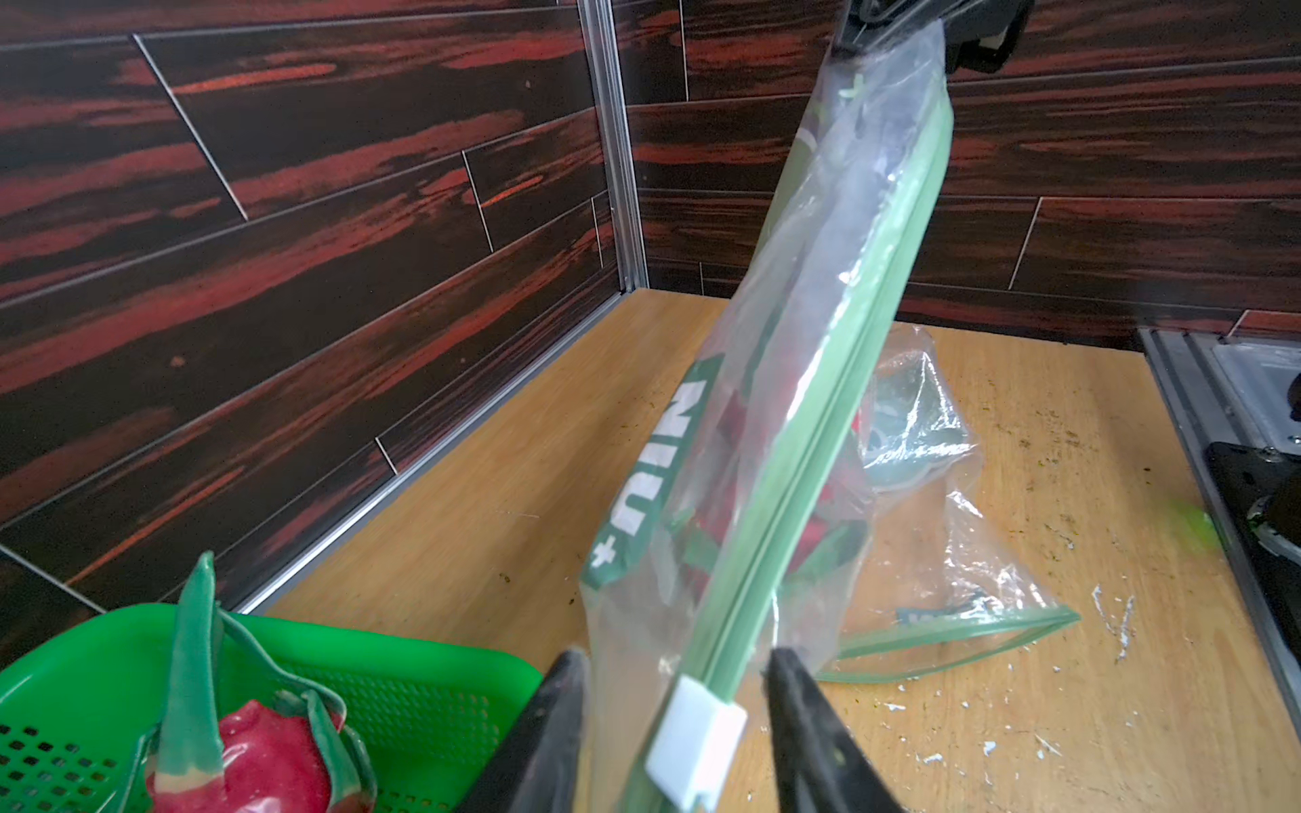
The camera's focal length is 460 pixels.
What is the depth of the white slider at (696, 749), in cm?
8.0
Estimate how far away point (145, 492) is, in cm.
34.3
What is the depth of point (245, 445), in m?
0.393
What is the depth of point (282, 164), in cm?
37.2
